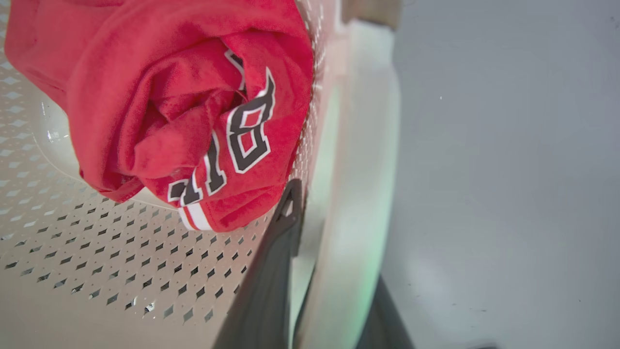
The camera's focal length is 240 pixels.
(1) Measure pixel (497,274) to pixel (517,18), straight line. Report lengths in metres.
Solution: Looks like 0.277 metres.
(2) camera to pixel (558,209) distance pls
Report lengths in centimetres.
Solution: Roughly 25.3 centimetres.
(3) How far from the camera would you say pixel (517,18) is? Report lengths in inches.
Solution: Its depth is about 7.5 inches.
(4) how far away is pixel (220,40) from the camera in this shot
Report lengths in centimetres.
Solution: 13.2 centimetres from the camera.
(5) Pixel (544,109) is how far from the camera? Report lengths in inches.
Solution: Estimated at 8.5 inches.
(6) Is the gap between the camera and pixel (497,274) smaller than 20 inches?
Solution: Yes.
